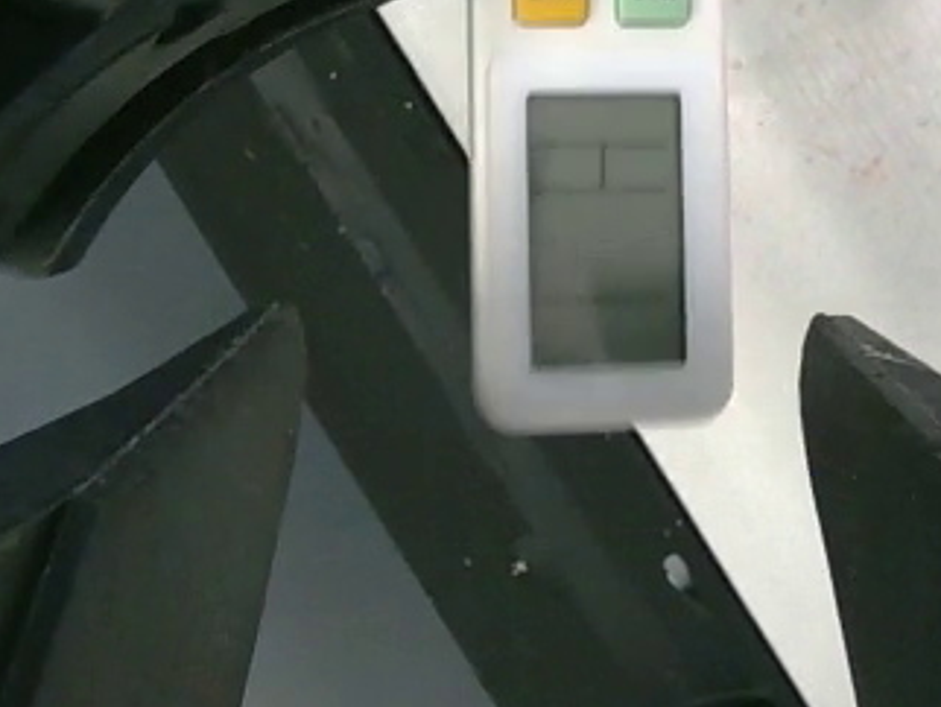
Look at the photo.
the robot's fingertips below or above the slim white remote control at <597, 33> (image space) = below
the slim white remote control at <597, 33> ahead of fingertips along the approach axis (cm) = 3
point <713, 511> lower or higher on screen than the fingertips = lower
